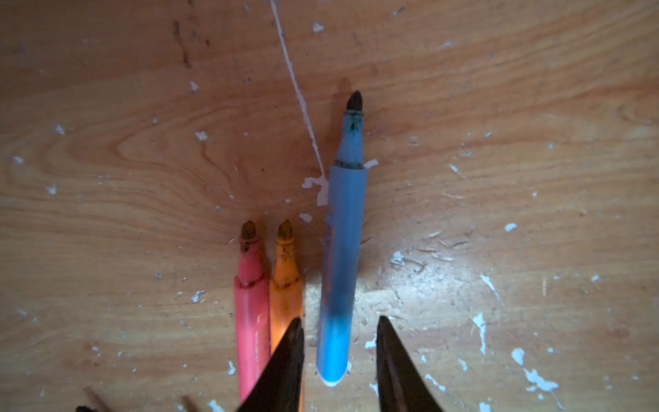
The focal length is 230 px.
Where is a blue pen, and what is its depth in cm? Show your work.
Location: (342, 238)
Edge pixels: (332, 386), (354, 92)
Apparent size = sqrt((354 - 332)**2 + (386 - 92)**2) = 295 px
Real size ~ 12.0 cm
Distance = focal length * real size / apparent size = 230 * 12.0 / 295 = 9.4 cm
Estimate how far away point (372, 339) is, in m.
0.119
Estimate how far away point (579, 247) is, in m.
0.103
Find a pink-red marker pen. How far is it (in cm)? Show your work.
Location: (250, 282)
Edge pixels: (235, 311), (268, 311)
Apparent size = 268 - 235 = 33 px
Real size ~ 1.5 cm
Distance = focal length * real size / apparent size = 230 * 1.5 / 33 = 10.5 cm
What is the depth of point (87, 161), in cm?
10.5
